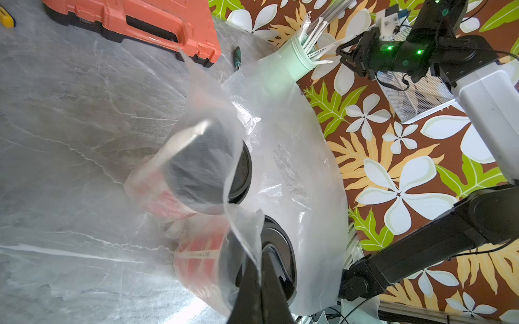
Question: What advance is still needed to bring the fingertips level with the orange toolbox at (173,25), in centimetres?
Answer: Along the gripper's pointing direction, the orange toolbox lies ahead of the fingertips by 35.9cm.

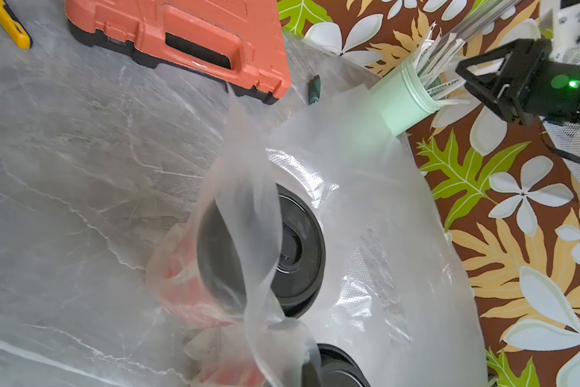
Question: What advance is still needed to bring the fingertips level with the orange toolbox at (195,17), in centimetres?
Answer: Along the gripper's pointing direction, the orange toolbox lies ahead of the fingertips by 35.5cm.

